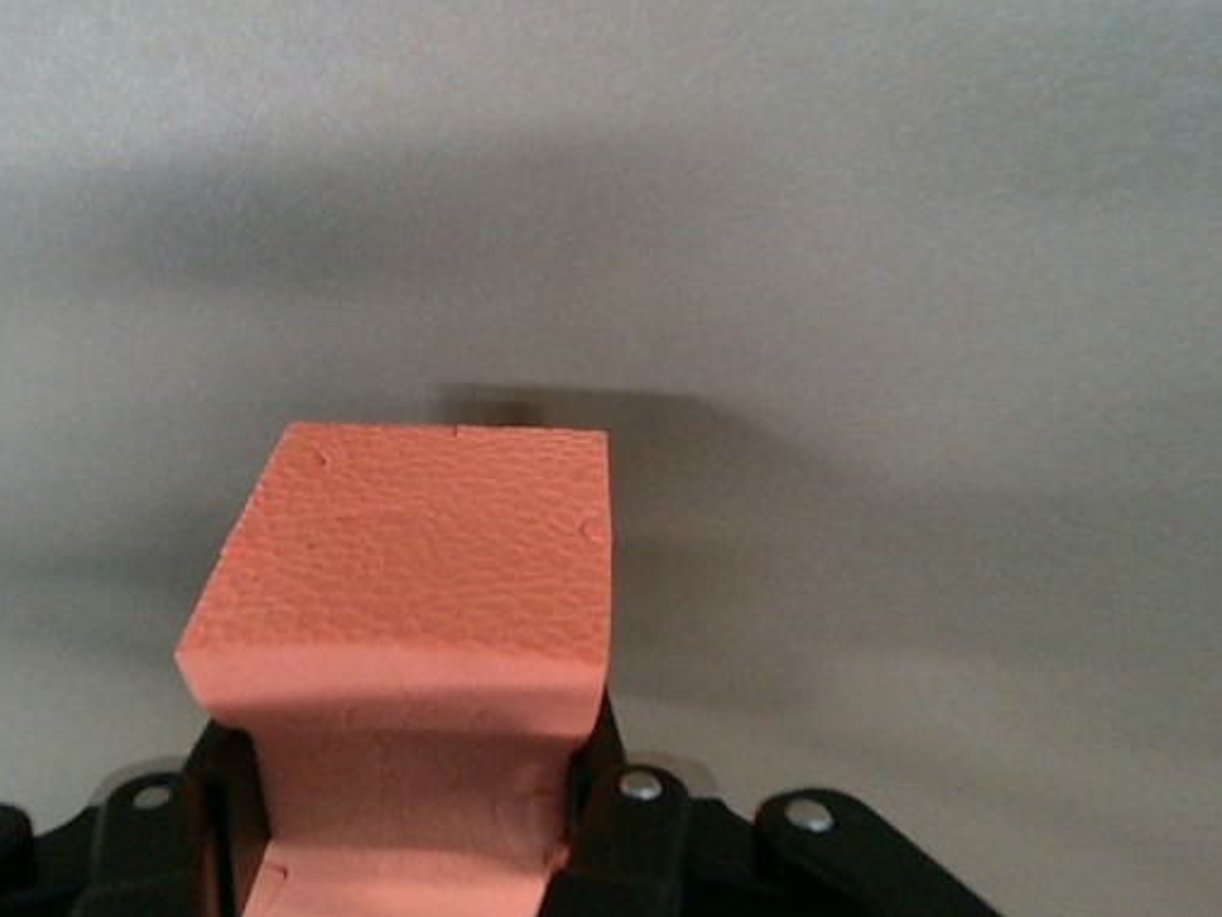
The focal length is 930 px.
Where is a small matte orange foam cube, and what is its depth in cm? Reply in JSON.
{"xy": [398, 626], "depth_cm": 12.3}
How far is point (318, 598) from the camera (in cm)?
12.7
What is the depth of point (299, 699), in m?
0.124
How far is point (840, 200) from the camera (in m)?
0.178
